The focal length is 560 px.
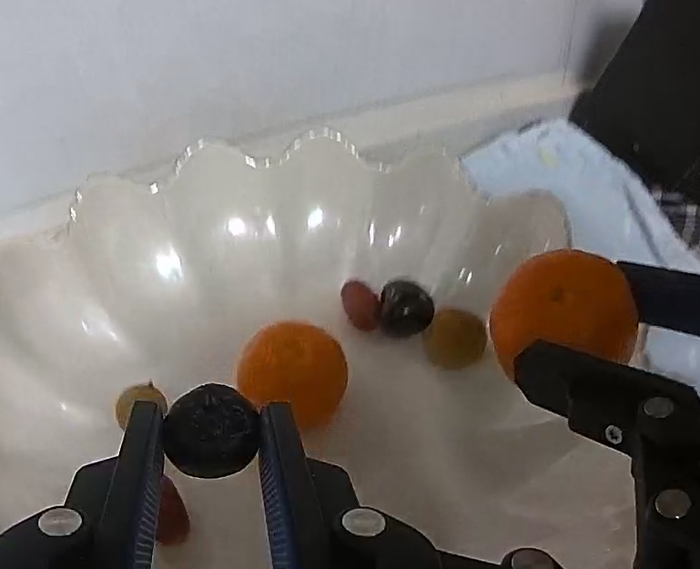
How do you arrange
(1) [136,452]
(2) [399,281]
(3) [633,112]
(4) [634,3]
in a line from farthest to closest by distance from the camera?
(4) [634,3] → (3) [633,112] → (2) [399,281] → (1) [136,452]

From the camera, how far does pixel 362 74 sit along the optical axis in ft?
1.077

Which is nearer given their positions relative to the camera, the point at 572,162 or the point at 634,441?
the point at 634,441

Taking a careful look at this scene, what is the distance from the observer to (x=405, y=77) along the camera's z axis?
351 mm

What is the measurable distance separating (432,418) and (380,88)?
0.209 meters

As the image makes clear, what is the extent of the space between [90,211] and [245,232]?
7.9 centimetres

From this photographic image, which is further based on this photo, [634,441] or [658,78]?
[658,78]

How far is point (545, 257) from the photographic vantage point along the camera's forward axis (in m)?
0.163

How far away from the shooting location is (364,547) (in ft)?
0.252

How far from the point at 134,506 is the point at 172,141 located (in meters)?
0.236

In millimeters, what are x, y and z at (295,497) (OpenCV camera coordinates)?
(-8, 36, 89)

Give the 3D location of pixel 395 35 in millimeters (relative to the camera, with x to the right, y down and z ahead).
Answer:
(35, -152, 325)

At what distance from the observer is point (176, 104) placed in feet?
0.876

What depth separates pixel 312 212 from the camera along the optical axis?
0.290 metres

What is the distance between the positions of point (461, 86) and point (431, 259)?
0.173 meters

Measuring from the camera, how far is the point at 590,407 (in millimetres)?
124

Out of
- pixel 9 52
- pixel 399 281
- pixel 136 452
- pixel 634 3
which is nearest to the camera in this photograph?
pixel 136 452

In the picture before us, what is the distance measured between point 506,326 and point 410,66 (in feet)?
0.796

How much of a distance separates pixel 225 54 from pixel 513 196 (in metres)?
0.162

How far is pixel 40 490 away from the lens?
172 mm

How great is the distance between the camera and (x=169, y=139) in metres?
0.277

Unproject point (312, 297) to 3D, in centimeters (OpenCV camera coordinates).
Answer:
(-1.9, 0.6, 28.3)
